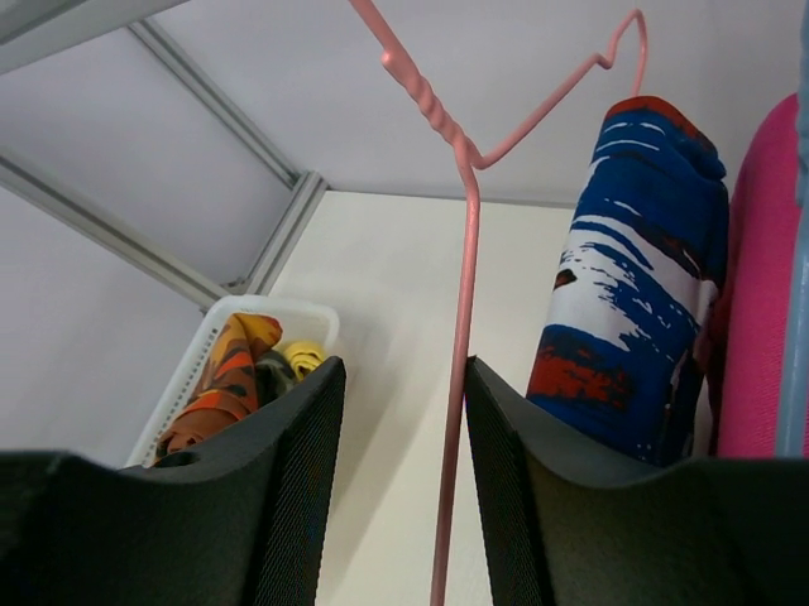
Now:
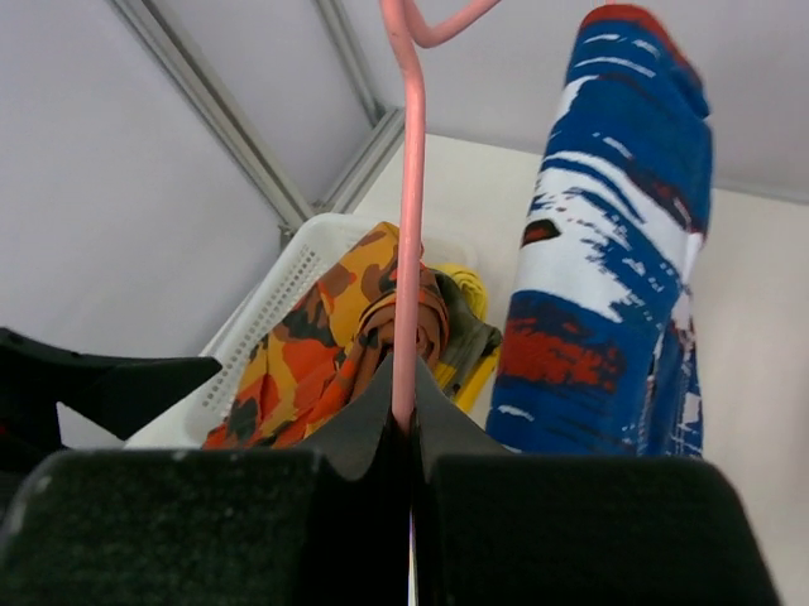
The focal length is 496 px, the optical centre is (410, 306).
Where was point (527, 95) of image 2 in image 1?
[397, 150]
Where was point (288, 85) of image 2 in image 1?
[190, 180]
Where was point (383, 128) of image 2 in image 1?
[297, 193]
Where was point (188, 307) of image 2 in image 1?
[132, 396]
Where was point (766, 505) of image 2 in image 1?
hidden
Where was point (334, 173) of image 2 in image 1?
[260, 245]
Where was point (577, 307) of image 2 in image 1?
moved
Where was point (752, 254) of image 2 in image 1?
hidden
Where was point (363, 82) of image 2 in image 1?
[269, 157]
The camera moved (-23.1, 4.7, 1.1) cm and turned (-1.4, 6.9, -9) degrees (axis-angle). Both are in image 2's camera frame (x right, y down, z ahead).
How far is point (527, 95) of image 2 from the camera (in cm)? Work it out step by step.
Same point in image 1: (397, 150)
Lens distortion: small
Without the rotation = (397, 150) rotated by (1.4, -6.9, 9) degrees = (363, 131)
Disparity in x = 363 - 527 = -164 px
Pixels from centre = 363 - 410 = -47 px
Depth = (focal length * move right - pixels from centre * move ahead) / disparity = (496 * (-23.1) - (-47) * 1.1) / (-164) = (-11457.6 - (-51.7)) / (-164) = -11405.9 / (-164) = 69.5 cm
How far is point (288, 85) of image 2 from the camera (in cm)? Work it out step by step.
Same point in image 1: (190, 180)
Lens distortion: small
Without the rotation = (190, 180) rotated by (1.4, -6.9, 9) degrees = (138, 119)
Disparity in x = 138 - 288 = -150 px
Pixels from centre = 138 - 410 = -272 px
Depth = (focal length * move right - pixels from centre * move ahead) / disparity = (496 * (-23.1) - (-272) * 1.1) / (-150) = (-11457.6 - (-299.2)) / (-150) = -11158.4 / (-150) = 74.4 cm
